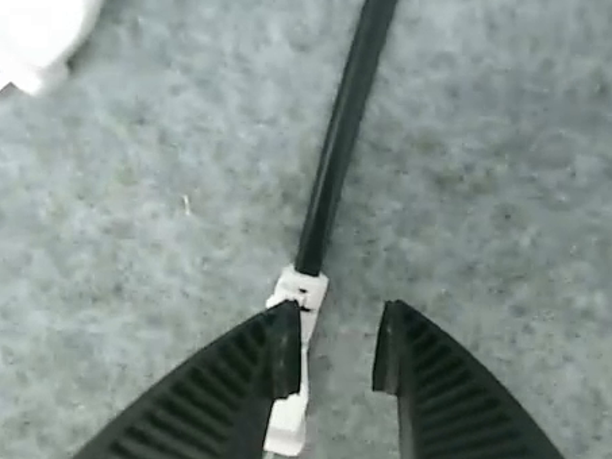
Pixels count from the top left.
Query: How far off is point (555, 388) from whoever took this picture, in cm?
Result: The camera is 13.4cm from point (555, 388).
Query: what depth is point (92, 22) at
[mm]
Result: Somewhere near 106mm.
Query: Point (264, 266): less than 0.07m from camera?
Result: No.
